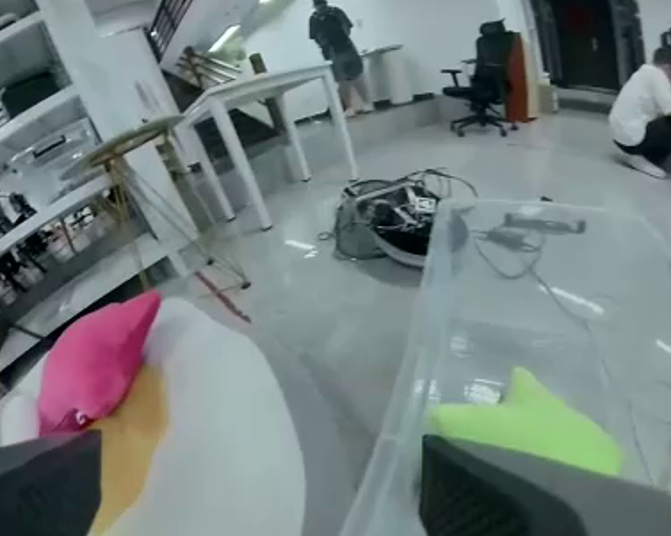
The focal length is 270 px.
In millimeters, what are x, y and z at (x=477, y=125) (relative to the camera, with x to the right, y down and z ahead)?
(1715, -1664, 3060)

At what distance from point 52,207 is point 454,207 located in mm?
1483

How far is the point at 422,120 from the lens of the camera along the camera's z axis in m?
3.48

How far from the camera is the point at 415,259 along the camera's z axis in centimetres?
84.6

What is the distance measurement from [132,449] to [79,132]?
1407 mm

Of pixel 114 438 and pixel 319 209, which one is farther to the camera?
pixel 319 209

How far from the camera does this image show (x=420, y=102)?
11.327 feet

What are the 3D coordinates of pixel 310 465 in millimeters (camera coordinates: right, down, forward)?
(-17, 224, 261)

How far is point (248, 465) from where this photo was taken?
0.823 feet

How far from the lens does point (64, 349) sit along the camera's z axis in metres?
0.29

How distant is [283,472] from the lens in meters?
0.24

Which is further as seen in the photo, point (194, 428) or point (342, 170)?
point (342, 170)

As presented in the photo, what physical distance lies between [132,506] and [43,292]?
6.314 feet

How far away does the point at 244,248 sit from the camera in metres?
1.37

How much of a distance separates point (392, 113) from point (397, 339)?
3.17 meters

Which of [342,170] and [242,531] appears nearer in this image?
[242,531]

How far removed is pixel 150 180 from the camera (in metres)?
1.38
